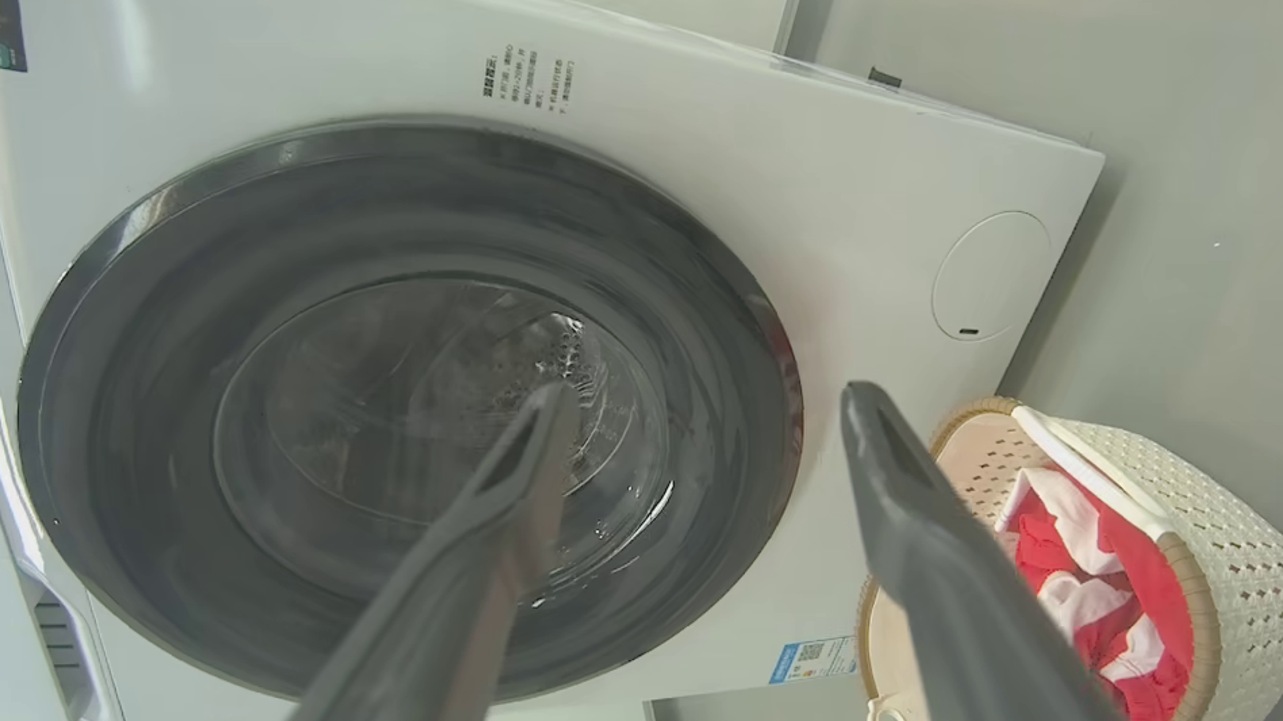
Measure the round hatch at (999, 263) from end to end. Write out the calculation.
Real size ~ 10.9 cm
Endpoints: (959, 341), (1026, 213)
Size in the image = sqrt((1026 - 959)**2 + (341 - 213)**2) = 144 px
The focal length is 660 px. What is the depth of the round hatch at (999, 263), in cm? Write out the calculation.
Depth = focal length * real size / size in the image = 660 * 10.9 / 144 = 50.0 cm
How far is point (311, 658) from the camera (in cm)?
49.3
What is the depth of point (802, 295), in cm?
47.7
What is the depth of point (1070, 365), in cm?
55.0
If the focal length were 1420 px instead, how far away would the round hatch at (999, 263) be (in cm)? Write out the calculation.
Depth = focal length * real size / size in the image = 1420 * 10.9 / 144 = 107.5 cm
